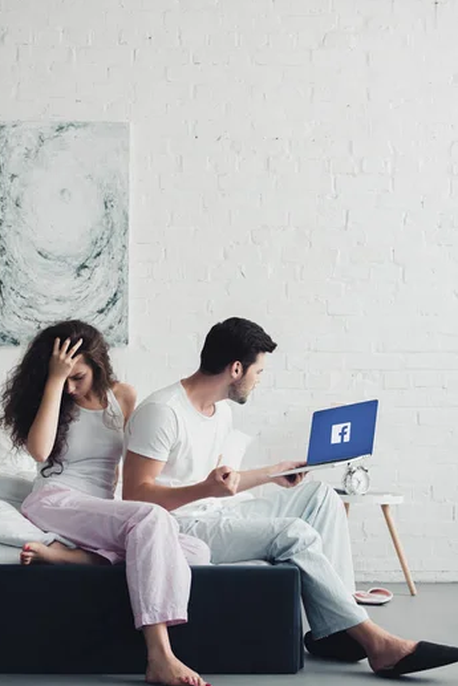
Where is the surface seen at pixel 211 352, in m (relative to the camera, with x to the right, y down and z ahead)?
(-0.05, 0.03, 3.49)

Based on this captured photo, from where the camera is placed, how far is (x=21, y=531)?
309 centimetres

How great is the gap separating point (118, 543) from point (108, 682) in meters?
0.37

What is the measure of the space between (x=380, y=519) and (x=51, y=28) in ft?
9.38

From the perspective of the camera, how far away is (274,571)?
303 cm

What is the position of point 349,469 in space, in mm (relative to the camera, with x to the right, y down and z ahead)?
(545, 569, 4988)

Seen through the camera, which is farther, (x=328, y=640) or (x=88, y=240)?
(x=88, y=240)

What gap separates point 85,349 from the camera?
3.44 metres

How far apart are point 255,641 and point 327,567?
29 centimetres

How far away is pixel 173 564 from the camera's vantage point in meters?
2.93

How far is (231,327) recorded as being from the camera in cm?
349

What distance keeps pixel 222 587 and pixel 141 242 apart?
2.61 m

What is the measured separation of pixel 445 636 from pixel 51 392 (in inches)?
63.8

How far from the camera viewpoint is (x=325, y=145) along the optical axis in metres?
5.40

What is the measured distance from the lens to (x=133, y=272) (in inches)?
210

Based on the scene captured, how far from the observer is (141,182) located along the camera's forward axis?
535 centimetres

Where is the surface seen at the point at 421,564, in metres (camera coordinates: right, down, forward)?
(0.92, 1.06, 5.29)

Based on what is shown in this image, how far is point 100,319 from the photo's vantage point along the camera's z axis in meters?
5.28

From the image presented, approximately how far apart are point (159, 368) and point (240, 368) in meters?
1.87

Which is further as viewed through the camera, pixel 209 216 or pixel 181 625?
pixel 209 216
